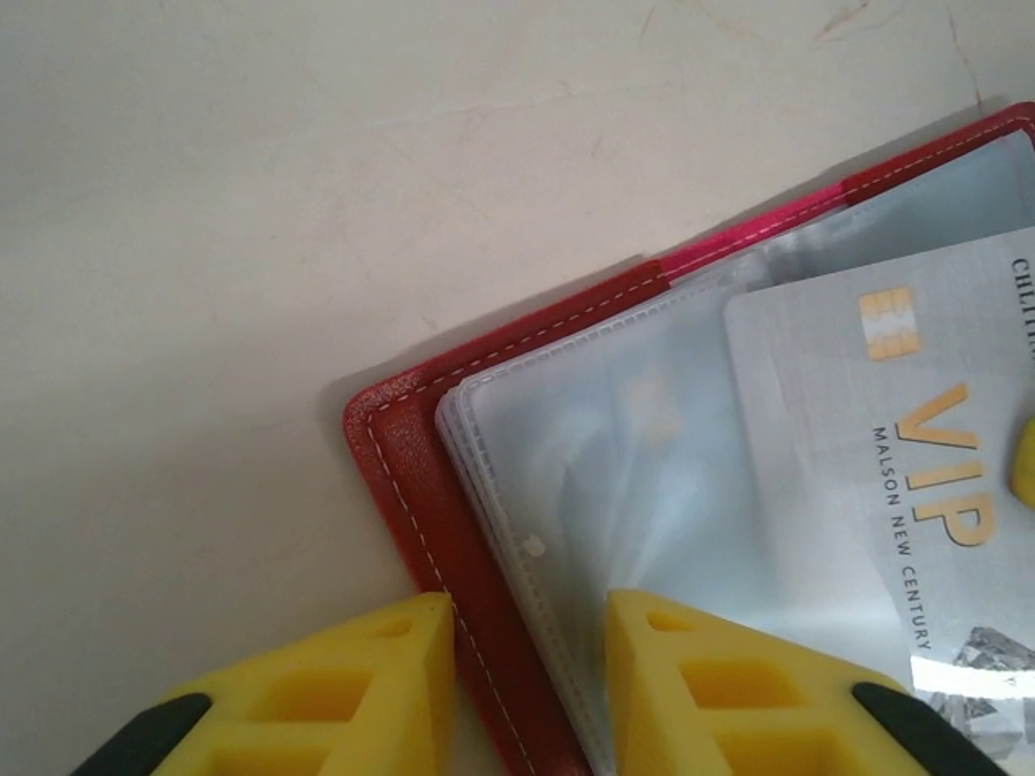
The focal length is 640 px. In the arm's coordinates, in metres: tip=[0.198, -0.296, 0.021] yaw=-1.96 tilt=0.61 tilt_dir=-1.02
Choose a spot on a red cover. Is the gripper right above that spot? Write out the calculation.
Red cover: pixel (405, 464)
Spot straight below the gripper: (524, 619)
Gap right in the image: about -0.017 m
Gap up in the image: about 0.023 m
Image right, in the arm's axes = (cos(yaw), sin(yaw)) = (cos(-1.96), sin(-1.96)) = (-0.379, -0.925)
Image up, in the arm's axes = (-sin(yaw), cos(yaw)) = (0.925, -0.379)
Move = gap right * image right + gap up * image up = -0.017 * (-0.379, -0.925) + 0.023 * (0.925, -0.379) = (0.028, 0.007) m
Target = tip + move = (0.198, -0.296) + (0.028, 0.007) = (0.226, -0.289) m
Length of the move = sqrt(0.028^2 + 0.007^2) = 0.029 m
Lined up (within 0.02 m)? 0.029 >= 0.02, so no
